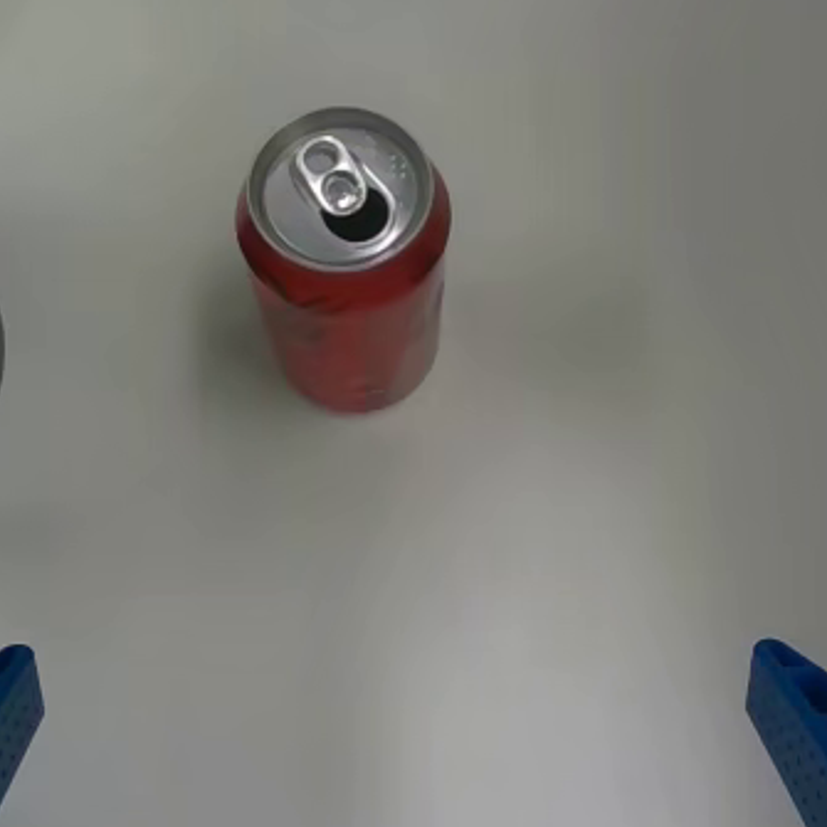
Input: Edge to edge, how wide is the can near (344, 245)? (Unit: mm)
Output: 59 mm
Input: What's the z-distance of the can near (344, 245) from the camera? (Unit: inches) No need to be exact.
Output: 11 in
